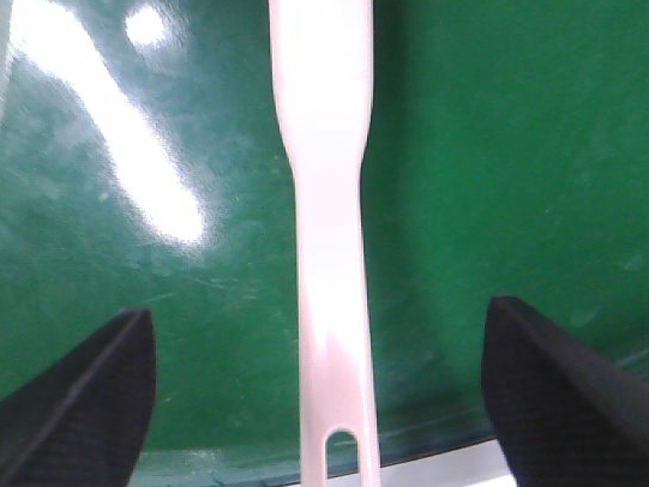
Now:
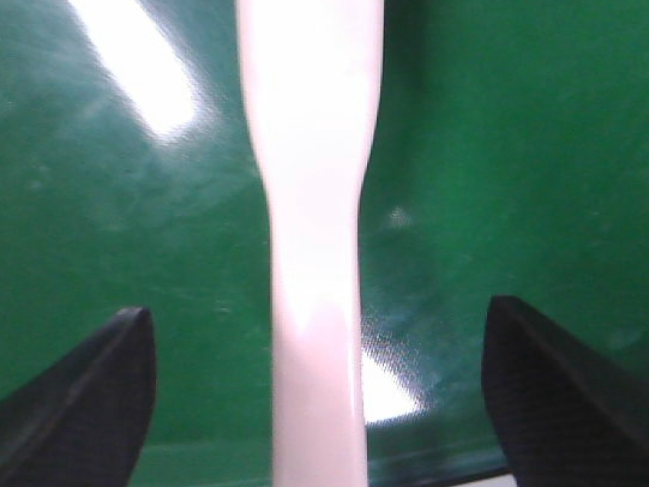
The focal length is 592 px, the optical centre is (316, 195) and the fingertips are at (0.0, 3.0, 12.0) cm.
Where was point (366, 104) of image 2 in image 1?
[361, 103]
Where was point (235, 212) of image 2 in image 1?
[262, 214]
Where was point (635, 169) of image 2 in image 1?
[575, 175]
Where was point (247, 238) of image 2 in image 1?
[271, 235]
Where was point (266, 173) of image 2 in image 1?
[293, 159]
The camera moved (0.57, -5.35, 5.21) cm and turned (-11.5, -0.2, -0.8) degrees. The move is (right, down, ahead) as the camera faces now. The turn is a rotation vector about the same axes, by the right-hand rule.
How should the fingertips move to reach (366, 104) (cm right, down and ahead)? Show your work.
Same point in image 1: (361, 103)
Lens distortion: small
With the camera's turn undone = (361, 103) rotated by (11.5, 0.2, 0.8) degrees = (368, -24)
Disparity in y = -24 - 104 = -128 px
Pixels from centre = -24 - 195 = -219 px
Depth = (focal length * move down - pixels from centre * move ahead) / disparity = (592 * (-5.35) - (-219) * 5.21) / (-128) = (-3167.2 - (-1140.99)) / (-128) = -2026.21 / (-128) = 15.8 cm
Right of the camera = (x - centre x) * depth / focal length = (366 - 316) * 15.8 / 592 = 1.3 cm
Down from the camera = (y - centre y) * depth / focal length = (104 - 195) * 15.8 / 592 = -2.4 cm
Offset = (right, down, depth) - fingertips = (1.3, -2.4, 15.8) - (0.0, 3.0, 12.0) = (1.3, -5.4, 3.8) cm
Would closing now pinch that exact spot? no
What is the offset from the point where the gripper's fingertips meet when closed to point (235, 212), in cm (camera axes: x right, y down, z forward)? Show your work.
Same point in image 1: (262, 214)
Lens distortion: small
With the camera's turn undone = (262, 214) rotated by (11.5, 0.2, 0.8) degrees = (264, 93)
Disparity in y = 93 - 212 = -119 px
Pixels from centre = 93 - 195 = -102 px
Depth = (focal length * move down - pixels from centre * move ahead) / disparity = (592 * (-5.35) - (-102) * 5.21) / (-119) = (-3167.2 - (-531.42)) / (-119) = -2635.78 / (-119) = 22.1 cm
Right of the camera = (x - centre x) * depth / focal length = (235 - 316) * 22.1 / 592 = -3.0 cm
Down from the camera = (y - centre y) * depth / focal length = (212 - 195) * 22.1 / 592 = 0.6 cm
Offset = (right, down, depth) - fingertips = (-3.0, 0.6, 22.1) - (0.0, 3.0, 12.0) = (-3.0, -2.4, 10.1) cm
Would closing now pinch that exact spot? no
